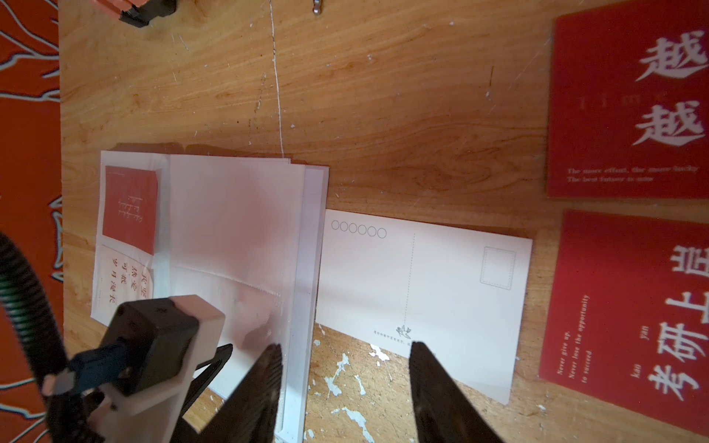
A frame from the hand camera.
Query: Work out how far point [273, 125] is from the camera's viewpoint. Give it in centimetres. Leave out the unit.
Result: 23.3
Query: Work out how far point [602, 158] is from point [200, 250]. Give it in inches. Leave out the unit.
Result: 13.4
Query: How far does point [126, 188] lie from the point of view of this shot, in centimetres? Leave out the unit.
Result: 32.9
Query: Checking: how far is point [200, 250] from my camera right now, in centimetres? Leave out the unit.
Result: 27.9
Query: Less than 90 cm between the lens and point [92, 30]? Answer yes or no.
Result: yes
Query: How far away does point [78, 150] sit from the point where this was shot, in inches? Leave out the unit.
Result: 17.4
